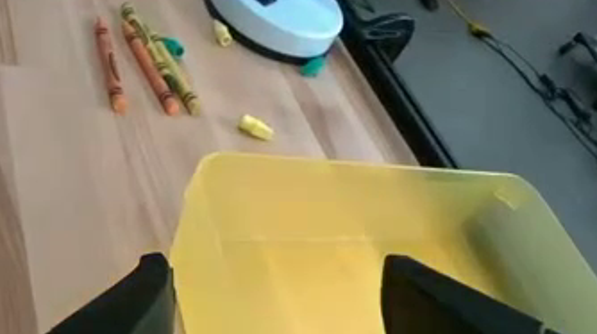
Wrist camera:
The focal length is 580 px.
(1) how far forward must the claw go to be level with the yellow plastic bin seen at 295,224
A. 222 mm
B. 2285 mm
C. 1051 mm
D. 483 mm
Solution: A
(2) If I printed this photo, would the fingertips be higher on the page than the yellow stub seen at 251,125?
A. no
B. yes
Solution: A
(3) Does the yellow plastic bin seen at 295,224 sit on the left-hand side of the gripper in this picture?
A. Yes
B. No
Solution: B
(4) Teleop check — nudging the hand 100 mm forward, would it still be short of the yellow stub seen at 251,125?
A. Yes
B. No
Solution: A
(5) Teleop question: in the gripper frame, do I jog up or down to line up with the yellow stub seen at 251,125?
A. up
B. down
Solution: B
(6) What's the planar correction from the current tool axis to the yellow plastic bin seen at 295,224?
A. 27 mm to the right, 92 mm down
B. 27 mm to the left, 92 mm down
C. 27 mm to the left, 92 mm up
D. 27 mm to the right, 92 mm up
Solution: A
